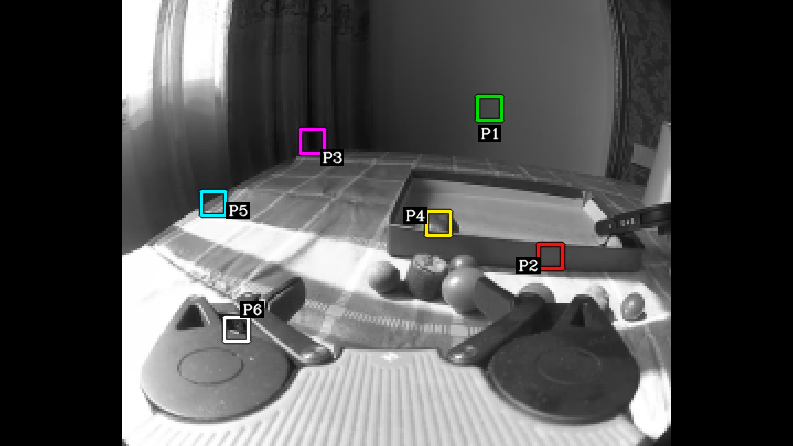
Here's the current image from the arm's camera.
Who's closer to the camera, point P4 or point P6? point P6
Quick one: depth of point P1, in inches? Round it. 42
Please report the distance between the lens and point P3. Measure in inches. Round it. 40
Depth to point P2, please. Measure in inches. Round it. 9
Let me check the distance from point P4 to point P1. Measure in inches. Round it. 42
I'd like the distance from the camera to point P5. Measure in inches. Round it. 15
